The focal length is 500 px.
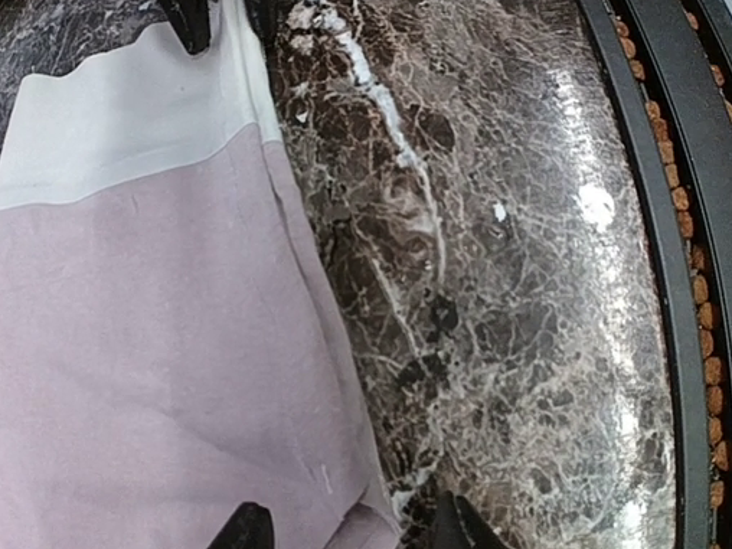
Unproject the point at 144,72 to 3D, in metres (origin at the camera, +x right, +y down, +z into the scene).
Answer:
(-0.090, -0.082, 0.176)

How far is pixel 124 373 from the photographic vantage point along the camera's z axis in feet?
0.502

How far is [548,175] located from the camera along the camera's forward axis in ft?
0.439

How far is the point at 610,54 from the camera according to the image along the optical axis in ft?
0.444

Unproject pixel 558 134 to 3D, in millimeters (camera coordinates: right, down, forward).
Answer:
(57, -41, 135)

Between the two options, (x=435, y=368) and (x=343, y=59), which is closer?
(x=435, y=368)

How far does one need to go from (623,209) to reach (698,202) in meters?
0.025

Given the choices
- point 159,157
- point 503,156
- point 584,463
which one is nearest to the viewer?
point 584,463

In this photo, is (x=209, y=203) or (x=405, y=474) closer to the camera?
(x=405, y=474)

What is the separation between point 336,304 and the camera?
0.140 m

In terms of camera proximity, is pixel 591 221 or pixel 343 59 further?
pixel 343 59

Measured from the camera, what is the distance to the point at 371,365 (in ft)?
0.447

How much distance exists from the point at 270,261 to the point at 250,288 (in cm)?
1.1

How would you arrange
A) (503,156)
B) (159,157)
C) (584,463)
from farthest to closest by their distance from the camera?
(159,157) → (503,156) → (584,463)

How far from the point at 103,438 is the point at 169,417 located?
31 millimetres

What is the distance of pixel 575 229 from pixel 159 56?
169mm

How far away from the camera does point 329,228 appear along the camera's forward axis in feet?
0.482

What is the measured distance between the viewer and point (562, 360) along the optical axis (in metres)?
0.124

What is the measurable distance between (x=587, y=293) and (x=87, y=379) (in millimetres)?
166

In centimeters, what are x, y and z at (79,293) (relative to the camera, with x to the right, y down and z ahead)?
(-10.6, 0.8, 16.2)

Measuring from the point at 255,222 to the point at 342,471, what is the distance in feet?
0.257

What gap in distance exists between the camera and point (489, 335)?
0.130m

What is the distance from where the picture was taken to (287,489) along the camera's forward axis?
0.445 ft
